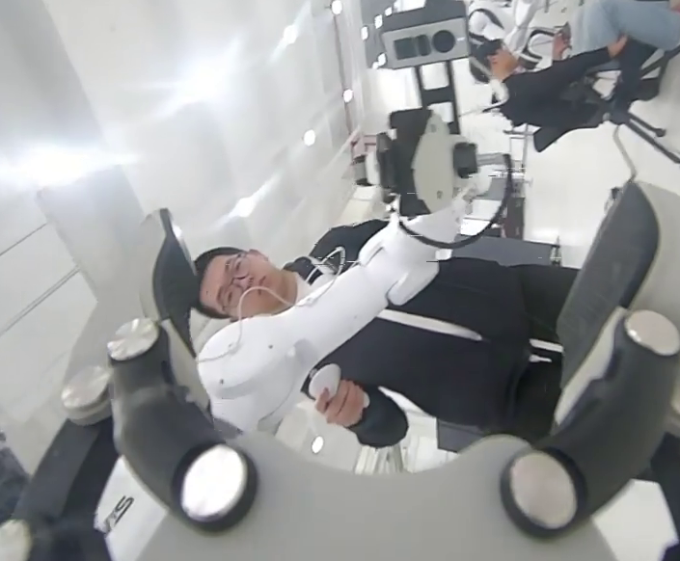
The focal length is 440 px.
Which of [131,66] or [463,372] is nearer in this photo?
[463,372]

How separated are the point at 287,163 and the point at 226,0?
2.11 metres

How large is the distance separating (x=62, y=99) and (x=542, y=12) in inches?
150.82

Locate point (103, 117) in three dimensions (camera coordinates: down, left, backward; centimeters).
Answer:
(-147.4, 208.2, -378.4)

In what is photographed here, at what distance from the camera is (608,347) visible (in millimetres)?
72

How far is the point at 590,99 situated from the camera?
185.3 cm

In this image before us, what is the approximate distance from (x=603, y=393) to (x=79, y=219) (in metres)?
4.59

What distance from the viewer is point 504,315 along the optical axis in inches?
33.33

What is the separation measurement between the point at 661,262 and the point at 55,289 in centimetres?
474.1

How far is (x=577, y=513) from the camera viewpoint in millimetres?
59

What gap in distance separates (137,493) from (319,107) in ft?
19.78

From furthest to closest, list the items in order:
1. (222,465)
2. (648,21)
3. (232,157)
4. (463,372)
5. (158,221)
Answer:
1. (232,157)
2. (648,21)
3. (463,372)
4. (158,221)
5. (222,465)

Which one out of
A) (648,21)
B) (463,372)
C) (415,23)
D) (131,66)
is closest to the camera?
(415,23)

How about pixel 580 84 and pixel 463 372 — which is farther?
pixel 580 84

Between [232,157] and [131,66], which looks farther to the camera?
[232,157]

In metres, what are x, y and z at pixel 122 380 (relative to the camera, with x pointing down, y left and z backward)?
(0.015, 0.037, -0.084)

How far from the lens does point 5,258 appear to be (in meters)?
3.74

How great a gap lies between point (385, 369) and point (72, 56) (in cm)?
403.0

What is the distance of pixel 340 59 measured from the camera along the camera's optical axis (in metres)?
6.01

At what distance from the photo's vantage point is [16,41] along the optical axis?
3244 millimetres

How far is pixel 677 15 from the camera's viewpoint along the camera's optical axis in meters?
1.67

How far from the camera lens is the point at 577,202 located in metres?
3.79

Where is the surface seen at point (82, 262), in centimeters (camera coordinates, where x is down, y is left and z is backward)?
(-22.4, 225.4, -411.1)
